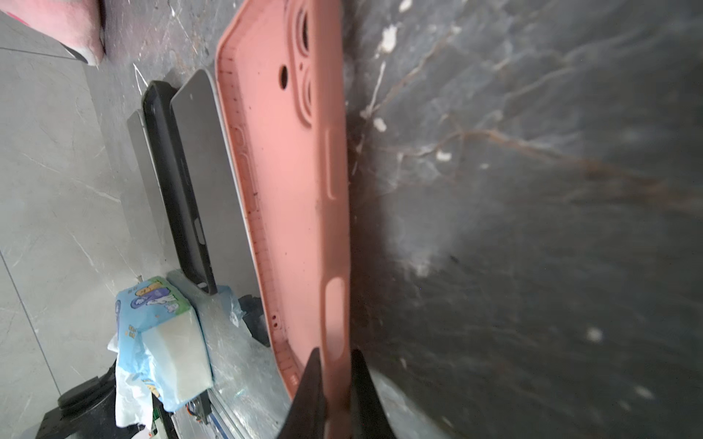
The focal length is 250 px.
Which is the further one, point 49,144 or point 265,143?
point 49,144

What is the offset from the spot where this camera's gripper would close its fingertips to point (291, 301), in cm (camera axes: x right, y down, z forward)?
(-2.4, -1.2, 2.8)

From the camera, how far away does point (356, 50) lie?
72 millimetres

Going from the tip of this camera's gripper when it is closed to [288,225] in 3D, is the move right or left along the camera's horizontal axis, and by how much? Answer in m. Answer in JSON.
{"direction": "left", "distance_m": 0.023}

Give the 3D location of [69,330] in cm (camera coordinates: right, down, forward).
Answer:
(-56.4, 21.6, 51.4)

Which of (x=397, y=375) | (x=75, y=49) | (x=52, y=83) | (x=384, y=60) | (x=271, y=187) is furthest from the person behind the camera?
(x=52, y=83)

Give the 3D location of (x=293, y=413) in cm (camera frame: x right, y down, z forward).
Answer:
(-1.2, 4.7, 6.3)

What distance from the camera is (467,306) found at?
0.067m

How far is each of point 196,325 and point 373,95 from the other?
0.292 meters

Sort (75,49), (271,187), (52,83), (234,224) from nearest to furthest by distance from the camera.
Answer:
(271,187)
(234,224)
(75,49)
(52,83)

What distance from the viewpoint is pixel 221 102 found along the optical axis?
0.375 ft

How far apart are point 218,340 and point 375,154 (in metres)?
0.248

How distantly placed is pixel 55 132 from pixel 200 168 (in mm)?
565

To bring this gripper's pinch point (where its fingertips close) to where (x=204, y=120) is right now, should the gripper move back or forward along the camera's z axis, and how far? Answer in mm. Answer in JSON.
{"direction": "forward", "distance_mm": 46}

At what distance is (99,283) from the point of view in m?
0.541

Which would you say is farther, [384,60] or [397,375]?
[397,375]

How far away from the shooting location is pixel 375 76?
0.070 m

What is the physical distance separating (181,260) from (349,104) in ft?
0.759

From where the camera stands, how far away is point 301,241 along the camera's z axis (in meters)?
0.105

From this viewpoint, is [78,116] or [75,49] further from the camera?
[78,116]

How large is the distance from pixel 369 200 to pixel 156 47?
20.5 centimetres

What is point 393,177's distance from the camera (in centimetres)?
7.4

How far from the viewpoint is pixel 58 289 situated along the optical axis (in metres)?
0.496

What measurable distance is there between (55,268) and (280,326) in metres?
0.641

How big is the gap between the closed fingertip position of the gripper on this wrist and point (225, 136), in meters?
0.112

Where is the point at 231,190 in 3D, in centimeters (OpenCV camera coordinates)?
(-6.0, -1.5, 13.8)

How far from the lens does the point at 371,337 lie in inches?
3.78
